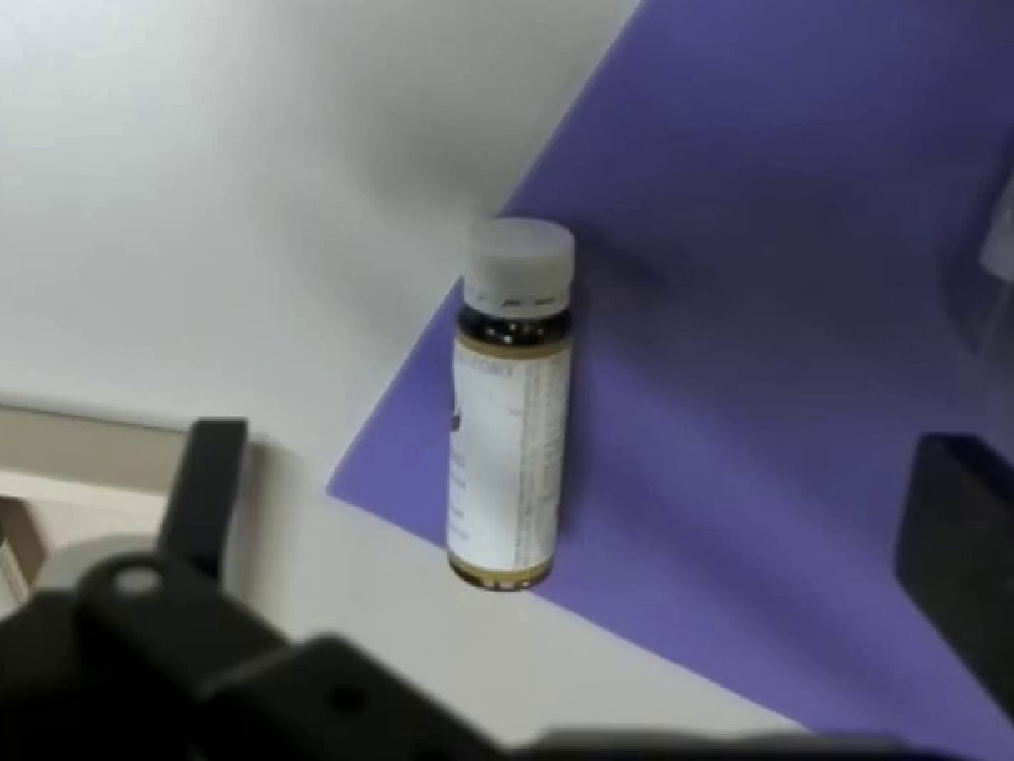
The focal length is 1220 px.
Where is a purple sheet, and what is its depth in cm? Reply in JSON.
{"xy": [783, 151], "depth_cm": 24.7}
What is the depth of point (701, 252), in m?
0.26
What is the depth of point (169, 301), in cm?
26.2
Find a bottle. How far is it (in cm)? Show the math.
Pixel: (507, 342)
Edges: (501, 590), (518, 218)
Apparent size = √((518 − 501)² + (590 − 218)²) = 372 px
True size ≈ 8.0 cm
Distance = focal length × true size ÷ apparent size = 1220 × 8.0 ÷ 372 = 26.2 cm
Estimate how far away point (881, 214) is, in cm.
25.2
